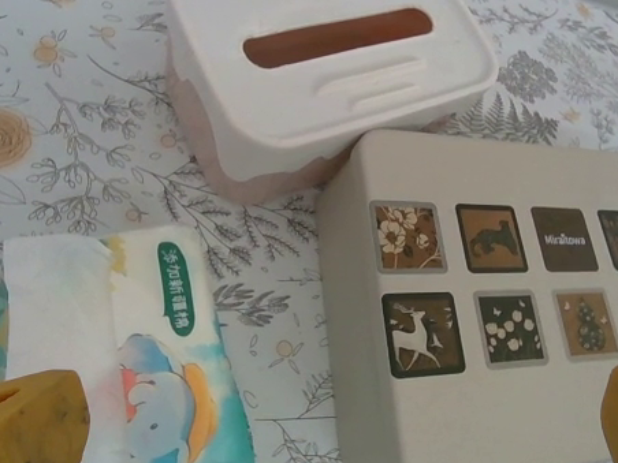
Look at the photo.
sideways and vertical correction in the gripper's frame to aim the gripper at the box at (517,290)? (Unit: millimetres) The alignment correction needed for the box at (517,290) in the tool frame is 94 millimetres right and 97 millimetres down.
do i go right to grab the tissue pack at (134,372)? Nope
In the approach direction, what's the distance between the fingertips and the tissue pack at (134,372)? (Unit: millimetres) The tissue pack at (134,372) is 102 millimetres ahead.
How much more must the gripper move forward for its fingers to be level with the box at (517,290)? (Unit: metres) 0.17 metres.
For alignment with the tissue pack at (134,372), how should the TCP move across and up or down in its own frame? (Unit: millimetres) The gripper should go 87 millimetres left and 94 millimetres down.
